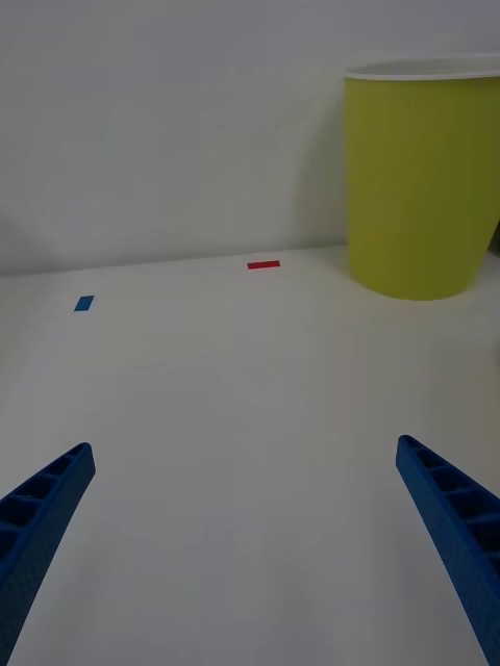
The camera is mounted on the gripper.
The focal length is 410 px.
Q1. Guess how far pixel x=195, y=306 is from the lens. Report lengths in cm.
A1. 51.0 cm

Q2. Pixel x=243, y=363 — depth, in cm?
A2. 40.9 cm

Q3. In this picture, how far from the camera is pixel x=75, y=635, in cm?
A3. 22.4 cm

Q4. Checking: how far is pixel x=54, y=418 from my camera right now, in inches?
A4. 14.3 in

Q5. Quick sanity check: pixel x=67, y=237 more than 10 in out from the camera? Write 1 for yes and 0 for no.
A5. 1

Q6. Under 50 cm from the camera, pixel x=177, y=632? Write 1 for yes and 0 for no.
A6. 1

